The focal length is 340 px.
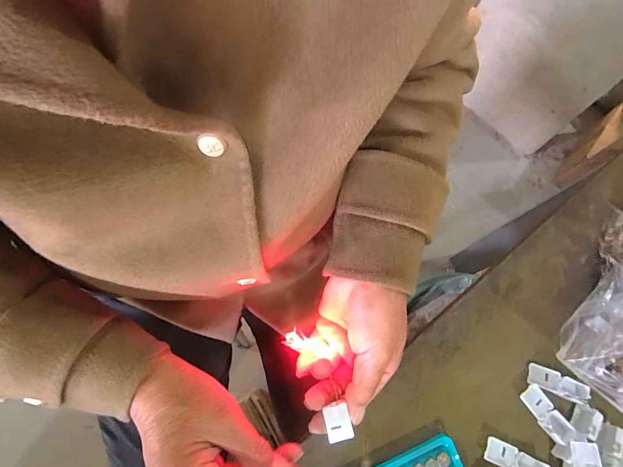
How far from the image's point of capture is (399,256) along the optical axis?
0.830 feet

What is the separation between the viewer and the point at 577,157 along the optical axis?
108.7cm

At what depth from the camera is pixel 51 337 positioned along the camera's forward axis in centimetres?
22.7

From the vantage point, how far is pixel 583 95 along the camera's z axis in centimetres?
93.7

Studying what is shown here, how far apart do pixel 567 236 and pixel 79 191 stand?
0.426 meters

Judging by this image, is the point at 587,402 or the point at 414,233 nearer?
the point at 414,233

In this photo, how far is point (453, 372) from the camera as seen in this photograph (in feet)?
1.004

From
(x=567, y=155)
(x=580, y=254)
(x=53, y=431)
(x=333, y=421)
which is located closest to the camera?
(x=333, y=421)

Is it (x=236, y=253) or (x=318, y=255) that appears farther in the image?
(x=318, y=255)

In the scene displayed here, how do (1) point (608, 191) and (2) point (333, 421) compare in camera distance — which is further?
(1) point (608, 191)

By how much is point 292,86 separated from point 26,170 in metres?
0.132

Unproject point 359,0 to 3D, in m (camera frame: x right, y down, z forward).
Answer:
(0.023, -0.109, 0.170)

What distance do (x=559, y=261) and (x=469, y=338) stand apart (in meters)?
0.134

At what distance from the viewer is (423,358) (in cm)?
31.3

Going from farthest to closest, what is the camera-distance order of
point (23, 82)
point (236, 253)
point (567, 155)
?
point (567, 155) > point (236, 253) > point (23, 82)

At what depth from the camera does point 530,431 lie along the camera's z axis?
293 mm

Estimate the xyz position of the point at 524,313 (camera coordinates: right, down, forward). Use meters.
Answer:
(0.211, 0.079, 0.328)

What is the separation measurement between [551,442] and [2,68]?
42.9cm

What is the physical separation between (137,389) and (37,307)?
0.091m

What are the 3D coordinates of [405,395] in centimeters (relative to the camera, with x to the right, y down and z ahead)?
(8.5, 14.8, 30.1)

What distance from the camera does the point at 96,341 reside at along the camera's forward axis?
0.777 ft

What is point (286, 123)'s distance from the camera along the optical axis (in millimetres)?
204

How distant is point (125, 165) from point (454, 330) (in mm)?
297
